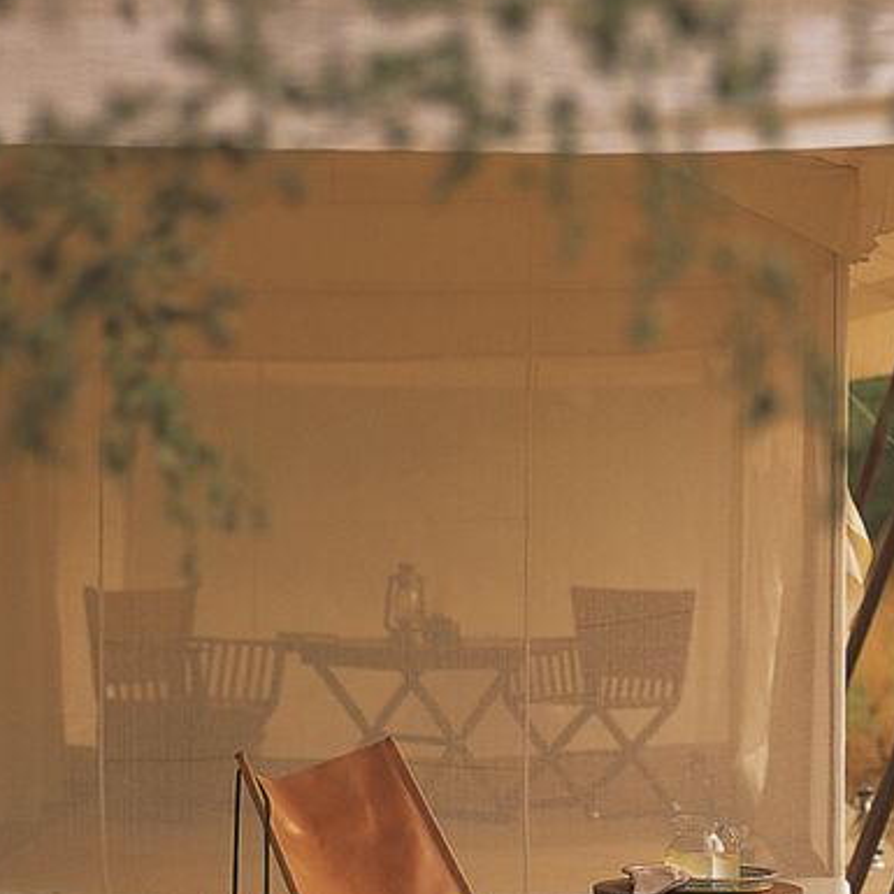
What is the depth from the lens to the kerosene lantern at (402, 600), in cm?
646.9
